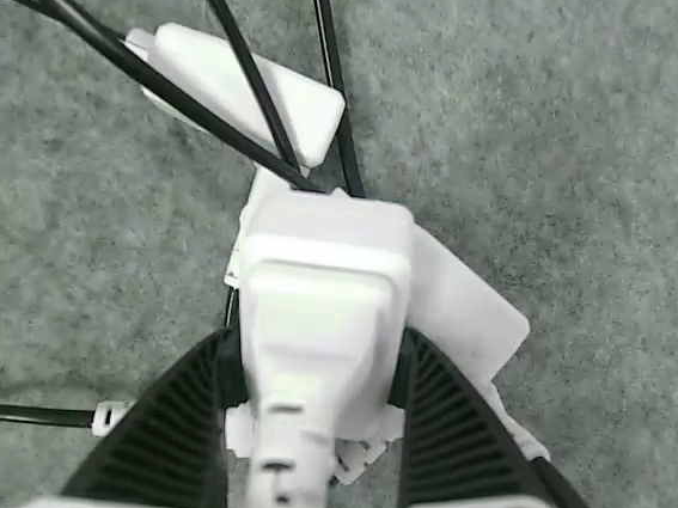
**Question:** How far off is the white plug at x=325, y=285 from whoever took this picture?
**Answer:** 10.7 cm.

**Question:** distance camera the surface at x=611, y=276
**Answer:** 19.5 cm.

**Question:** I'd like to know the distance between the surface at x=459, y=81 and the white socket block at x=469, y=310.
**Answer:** 8.7 cm.

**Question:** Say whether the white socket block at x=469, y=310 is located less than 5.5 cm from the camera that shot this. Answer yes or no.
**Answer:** No.

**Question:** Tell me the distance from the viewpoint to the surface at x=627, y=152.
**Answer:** 19.8 cm.

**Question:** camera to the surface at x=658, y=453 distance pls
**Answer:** 19.6 cm.

